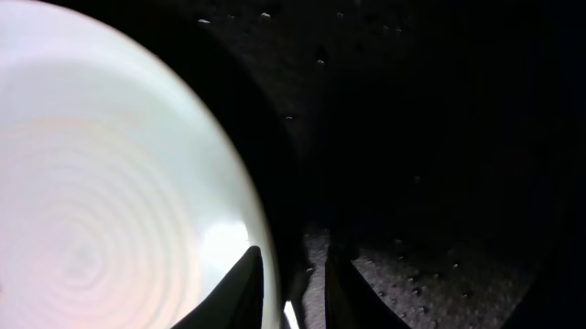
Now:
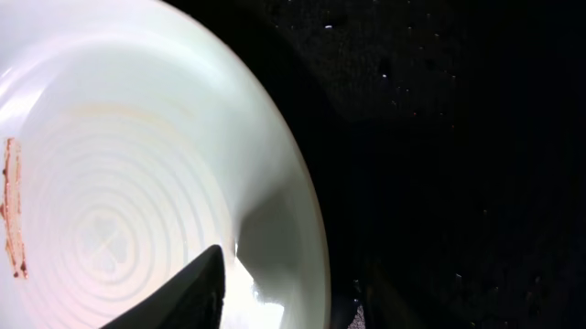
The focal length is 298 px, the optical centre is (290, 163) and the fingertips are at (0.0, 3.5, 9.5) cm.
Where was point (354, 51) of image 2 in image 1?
[290, 38]
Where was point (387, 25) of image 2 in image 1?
[320, 12]
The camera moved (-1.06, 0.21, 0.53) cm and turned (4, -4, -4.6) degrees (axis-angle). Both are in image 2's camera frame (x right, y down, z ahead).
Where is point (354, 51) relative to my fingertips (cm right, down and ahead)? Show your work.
In image 1: (290, 38)
Lens distortion: small
Without the rotation = (290, 38) rotated by (-4, 4, 4.6) degrees = (320, 63)
Parallax in x = 320 - 354 = -34 px
Pixels from centre = 320 - 290 = 30 px
Depth = (focal length * move right - pixels from centre * move ahead) / parallax = (298 * (-1.06) - 30 * 0.53) / (-34) = (-315.88 - 15.9) / (-34) = -331.78 / (-34) = 9.8 cm
Right of the camera = (x - centre x) * depth / focal length = (354 - 290) * 9.8 / 298 = 2.1 cm
Down from the camera = (y - centre y) * depth / focal length = (51 - 163) * 9.8 / 298 = -3.7 cm
From the fingertips = (right, down, depth) - fingertips = (2.1, -3.7, 9.8) - (0.0, 3.5, 9.5) = (2.1, -7.2, 0.3) cm
Would closing now pinch that exact spot? no
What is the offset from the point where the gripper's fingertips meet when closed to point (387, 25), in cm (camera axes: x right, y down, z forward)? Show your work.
In image 1: (320, 12)
Lens distortion: small
Without the rotation = (320, 12) rotated by (-4, 4, 4.6) degrees = (351, 39)
Parallax in x = 351 - 387 = -36 px
Pixels from centre = 351 - 290 = 61 px
Depth = (focal length * move right - pixels from centre * move ahead) / parallax = (298 * (-1.06) - 61 * 0.53) / (-36) = (-315.88 - 32.33) / (-36) = -348.21 / (-36) = 9.7 cm
Right of the camera = (x - centre x) * depth / focal length = (387 - 290) * 9.7 / 298 = 3.2 cm
Down from the camera = (y - centre y) * depth / focal length = (25 - 163) * 9.7 / 298 = -4.5 cm
From the fingertips = (right, down, depth) - fingertips = (3.2, -4.5, 9.7) - (0.0, 3.5, 9.5) = (3.2, -8.0, 0.2) cm
Would closing now pinch that exact spot? no
